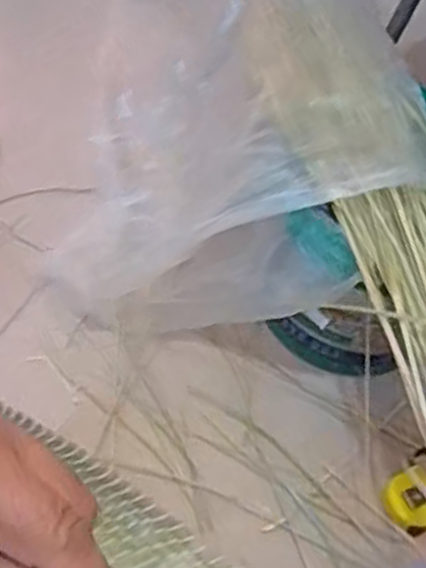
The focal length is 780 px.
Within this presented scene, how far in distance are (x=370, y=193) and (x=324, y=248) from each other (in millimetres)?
69

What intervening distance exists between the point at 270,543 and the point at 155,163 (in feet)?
1.622

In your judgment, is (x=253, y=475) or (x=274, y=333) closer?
(x=253, y=475)

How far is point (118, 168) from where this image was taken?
3.588 ft

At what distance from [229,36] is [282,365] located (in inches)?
17.13

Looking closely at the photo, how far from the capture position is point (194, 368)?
972 mm

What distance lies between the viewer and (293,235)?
80.1 centimetres

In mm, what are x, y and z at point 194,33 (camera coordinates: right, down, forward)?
(-26, -373, 1129)

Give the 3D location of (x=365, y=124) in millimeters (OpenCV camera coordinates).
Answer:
(157, -165, 807)

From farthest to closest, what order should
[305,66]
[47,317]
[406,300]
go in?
[47,317], [305,66], [406,300]

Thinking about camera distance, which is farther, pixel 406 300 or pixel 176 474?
pixel 176 474

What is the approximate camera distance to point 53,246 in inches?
40.63

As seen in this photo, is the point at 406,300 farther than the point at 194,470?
No

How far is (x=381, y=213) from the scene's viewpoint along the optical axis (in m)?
0.764

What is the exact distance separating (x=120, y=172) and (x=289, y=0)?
332 millimetres

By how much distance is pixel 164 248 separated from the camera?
0.837 meters

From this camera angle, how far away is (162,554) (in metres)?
0.588

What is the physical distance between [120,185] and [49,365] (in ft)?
0.882

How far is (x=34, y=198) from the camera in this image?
43.07 inches

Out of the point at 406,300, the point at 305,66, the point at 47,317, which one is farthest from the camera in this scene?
the point at 47,317

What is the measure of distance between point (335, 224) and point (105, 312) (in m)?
0.340

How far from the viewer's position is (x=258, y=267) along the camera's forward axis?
2.755 feet

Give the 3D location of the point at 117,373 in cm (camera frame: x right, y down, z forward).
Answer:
(-11.5, 10.4, 95.8)
